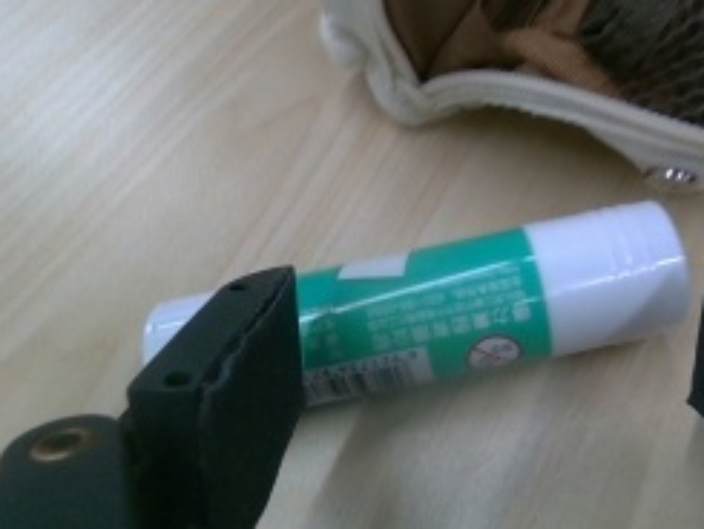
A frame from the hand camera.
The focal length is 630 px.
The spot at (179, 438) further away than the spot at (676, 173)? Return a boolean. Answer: False
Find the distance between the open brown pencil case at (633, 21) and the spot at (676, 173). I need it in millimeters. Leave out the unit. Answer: 30
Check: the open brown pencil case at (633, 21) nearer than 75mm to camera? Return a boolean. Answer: False
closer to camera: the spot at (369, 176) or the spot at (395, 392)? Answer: spot at (395, 392)
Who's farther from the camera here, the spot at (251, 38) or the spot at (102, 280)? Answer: spot at (251, 38)
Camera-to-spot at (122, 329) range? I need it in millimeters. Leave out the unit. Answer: 152
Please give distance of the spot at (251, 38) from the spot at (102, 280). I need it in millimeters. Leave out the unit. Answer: 85
